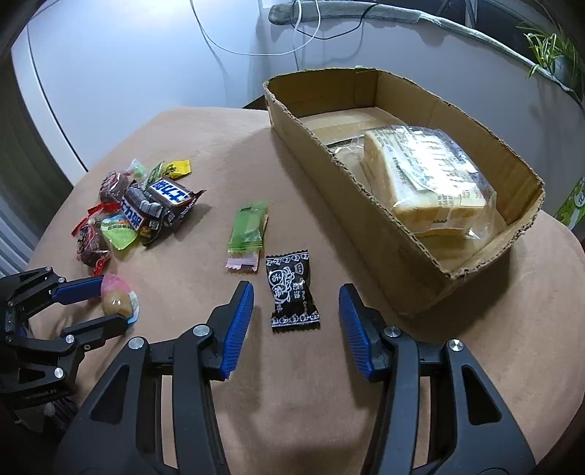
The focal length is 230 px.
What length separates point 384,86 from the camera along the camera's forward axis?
0.240 metres

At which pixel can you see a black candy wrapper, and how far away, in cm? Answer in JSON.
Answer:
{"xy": [292, 292], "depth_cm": 13.2}

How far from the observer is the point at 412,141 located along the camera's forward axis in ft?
0.509

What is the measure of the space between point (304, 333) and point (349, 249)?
0.065m

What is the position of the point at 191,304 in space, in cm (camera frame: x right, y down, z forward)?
(-7.1, 5.0, 13.7)

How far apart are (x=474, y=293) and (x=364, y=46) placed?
61.3 cm

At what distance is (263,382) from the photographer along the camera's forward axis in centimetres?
10.7

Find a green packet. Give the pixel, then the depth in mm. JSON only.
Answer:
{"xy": [248, 228], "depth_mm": 161}

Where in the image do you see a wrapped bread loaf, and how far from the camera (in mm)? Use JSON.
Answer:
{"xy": [423, 179], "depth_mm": 130}

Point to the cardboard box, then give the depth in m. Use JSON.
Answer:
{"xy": [366, 216], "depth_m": 0.107}

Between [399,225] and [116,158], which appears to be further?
[116,158]

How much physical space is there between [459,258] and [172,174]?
27.8cm

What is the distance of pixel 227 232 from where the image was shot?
17.1 cm

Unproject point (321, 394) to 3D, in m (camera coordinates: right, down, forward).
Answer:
(0.015, 0.091, 0.100)

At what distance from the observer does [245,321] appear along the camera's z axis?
0.334 ft

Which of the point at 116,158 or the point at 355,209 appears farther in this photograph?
the point at 116,158

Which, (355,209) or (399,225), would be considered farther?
(355,209)

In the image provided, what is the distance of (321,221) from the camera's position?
170 millimetres

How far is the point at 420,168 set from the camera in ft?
0.446

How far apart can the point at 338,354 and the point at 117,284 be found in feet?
0.572

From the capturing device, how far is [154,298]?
0.461ft
